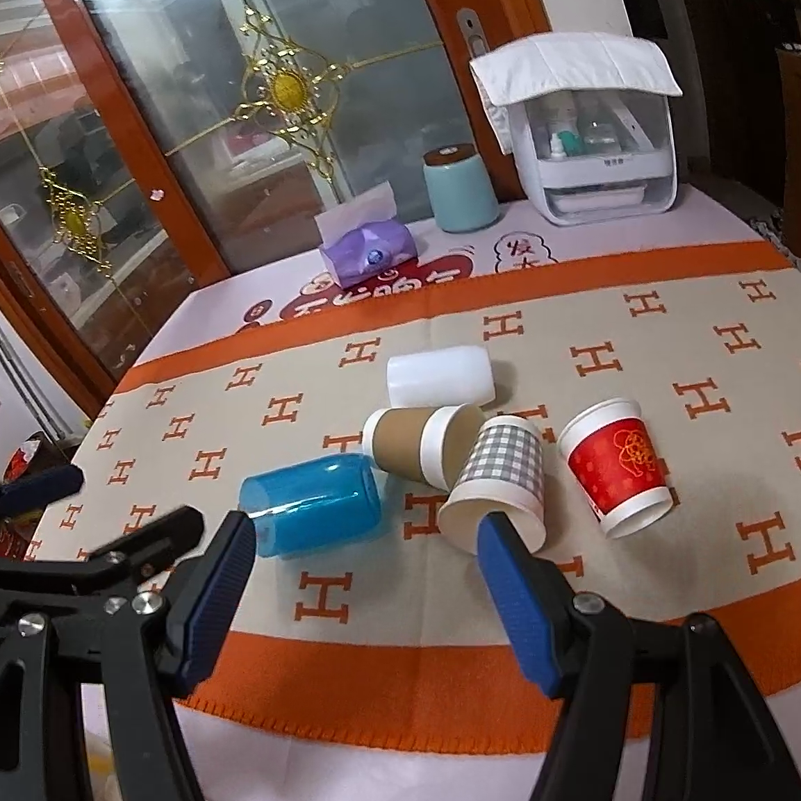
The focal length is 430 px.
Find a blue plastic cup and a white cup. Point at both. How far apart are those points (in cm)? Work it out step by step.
Blue plastic cup: at (311, 504), depth ~ 31.3 cm
White cup: at (440, 377), depth ~ 35.0 cm
Offset across the image ~ 14.1 cm
Depth offset = 35.0 - 31.3 = 3.7 cm
Distance = sqrt(offset across the image**2 + depth offset**2) = sqrt(14.1**2 + 3.7**2) = 14.6 cm
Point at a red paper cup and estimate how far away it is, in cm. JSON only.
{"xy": [619, 467], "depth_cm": 23.0}
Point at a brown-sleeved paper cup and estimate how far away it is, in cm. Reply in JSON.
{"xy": [421, 443], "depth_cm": 29.4}
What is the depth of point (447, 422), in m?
0.29
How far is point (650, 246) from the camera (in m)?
0.46
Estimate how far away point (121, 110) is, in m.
0.60
